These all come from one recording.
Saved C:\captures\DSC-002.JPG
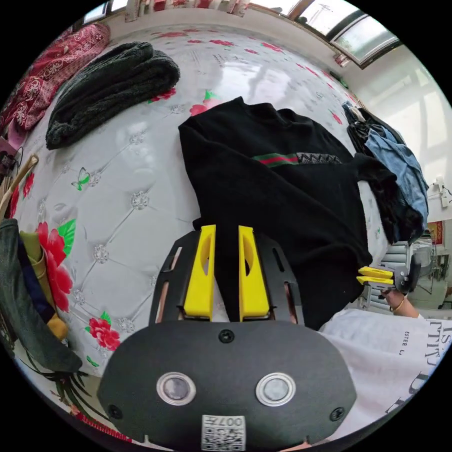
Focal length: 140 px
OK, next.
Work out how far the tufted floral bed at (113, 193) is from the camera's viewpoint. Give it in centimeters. 31
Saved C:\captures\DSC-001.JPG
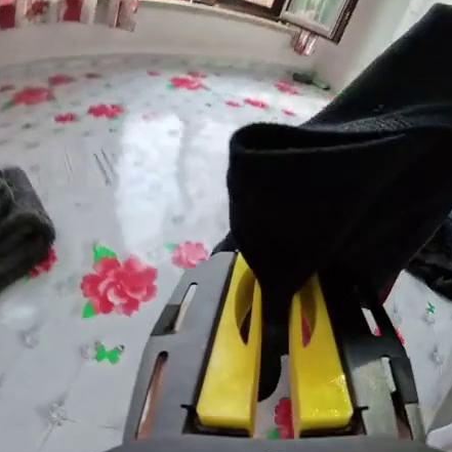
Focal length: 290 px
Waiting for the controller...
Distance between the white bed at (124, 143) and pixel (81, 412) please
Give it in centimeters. 120
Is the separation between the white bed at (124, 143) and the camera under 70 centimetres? No
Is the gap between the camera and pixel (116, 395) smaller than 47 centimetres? No
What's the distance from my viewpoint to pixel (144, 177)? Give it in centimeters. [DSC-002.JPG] 34
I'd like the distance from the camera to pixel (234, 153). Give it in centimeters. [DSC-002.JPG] 35
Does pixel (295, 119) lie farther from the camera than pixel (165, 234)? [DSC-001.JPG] Yes
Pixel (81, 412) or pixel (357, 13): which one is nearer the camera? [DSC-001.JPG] pixel (81, 412)
